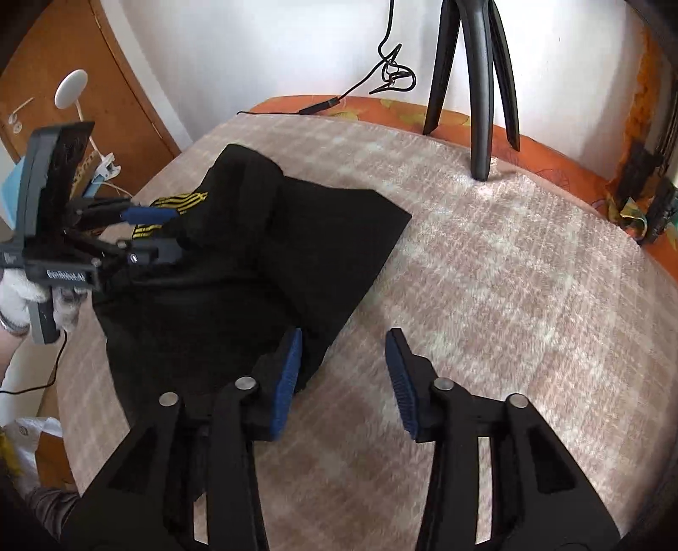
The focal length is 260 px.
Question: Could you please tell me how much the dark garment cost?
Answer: Sorry, the photo can't show its price.

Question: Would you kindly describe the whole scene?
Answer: A crumpled black garment with yellow stripes lies on a rounded surface covered in a pale, pinkish-beige plaid cloth. Black gripper jaws with blue pads are at the bottom, and a gloved hand holds another gripper at the left. Behind them are black tripod-like legs, a black cable, a white wall and a brown door.

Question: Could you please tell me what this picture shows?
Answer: A gripper's jaws are in front of a dark piece of clothing on a plaid-covered surface, while a second gripper, held by a gloved hand, reaches in from the left.

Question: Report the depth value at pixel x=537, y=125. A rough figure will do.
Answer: 7 inches.

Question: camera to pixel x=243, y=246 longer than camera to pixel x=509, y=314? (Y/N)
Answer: Y.

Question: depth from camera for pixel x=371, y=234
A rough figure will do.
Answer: 7 inches.

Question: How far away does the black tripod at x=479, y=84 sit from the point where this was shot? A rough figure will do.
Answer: 5 inches.

